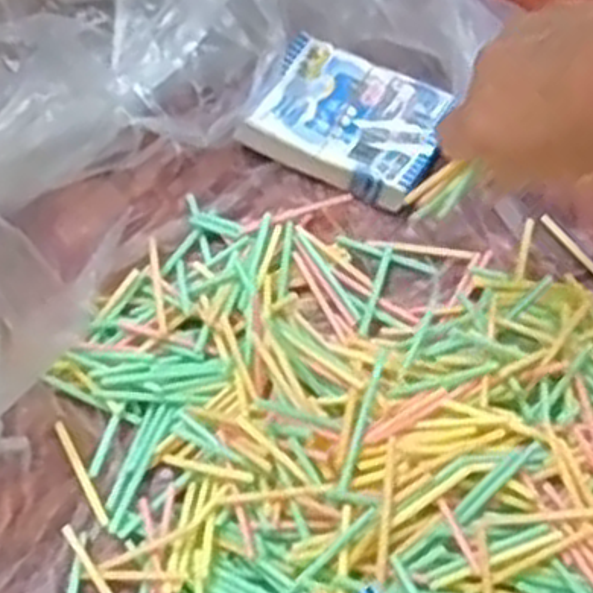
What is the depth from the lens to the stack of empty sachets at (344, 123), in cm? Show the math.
Edges: (268, 81), (436, 158)
True size across the line of sight ≈ 10.3 cm
Size in the image = √((436 - 268)² + (158 - 81)²) = 185 px
Focal length ≈ 1090 px
Depth = focal length · true size / size in the image = 1090 · 10.3 / 185 = 60.7 cm
